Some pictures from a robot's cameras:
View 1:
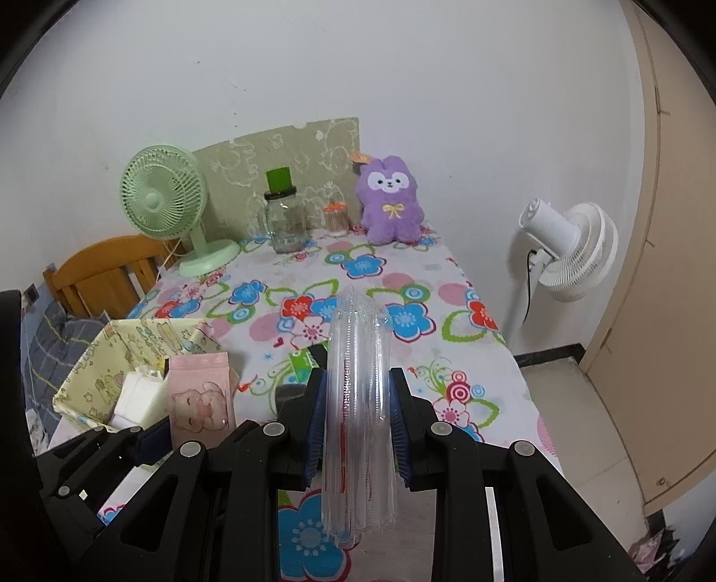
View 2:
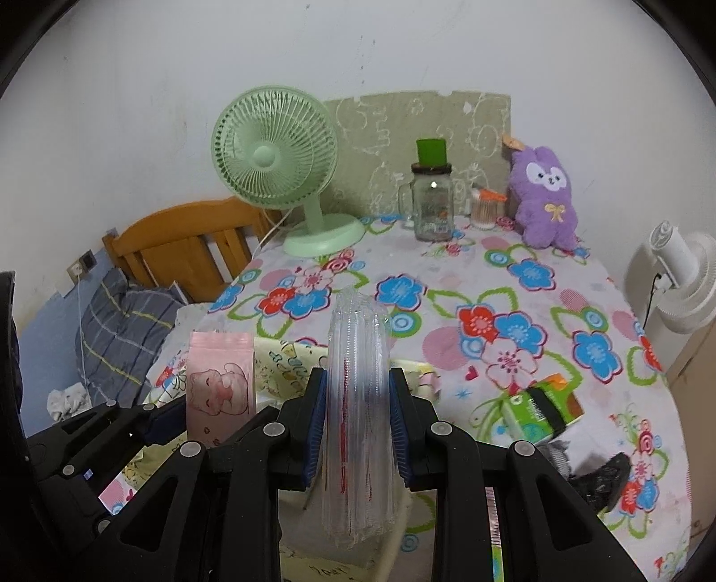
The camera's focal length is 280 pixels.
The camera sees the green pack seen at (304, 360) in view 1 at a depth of 300 mm.
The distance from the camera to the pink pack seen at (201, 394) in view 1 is 127 mm.
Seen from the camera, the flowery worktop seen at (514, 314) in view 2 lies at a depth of 316 mm.
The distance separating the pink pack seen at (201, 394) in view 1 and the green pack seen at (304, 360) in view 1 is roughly 175 mm.
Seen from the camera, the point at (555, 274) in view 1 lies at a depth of 567 mm.
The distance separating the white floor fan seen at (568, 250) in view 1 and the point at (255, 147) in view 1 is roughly 826 mm.
